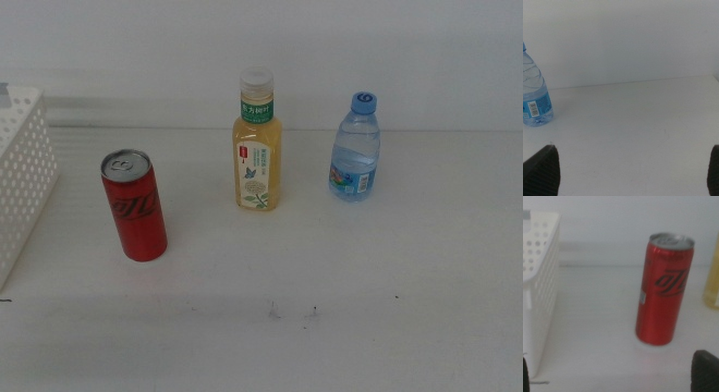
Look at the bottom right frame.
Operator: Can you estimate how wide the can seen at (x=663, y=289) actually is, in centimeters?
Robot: Roughly 5.4cm
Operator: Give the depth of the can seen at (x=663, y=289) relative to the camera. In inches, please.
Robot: Roughly 13.1in
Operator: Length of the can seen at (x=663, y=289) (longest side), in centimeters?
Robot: Roughly 15.2cm
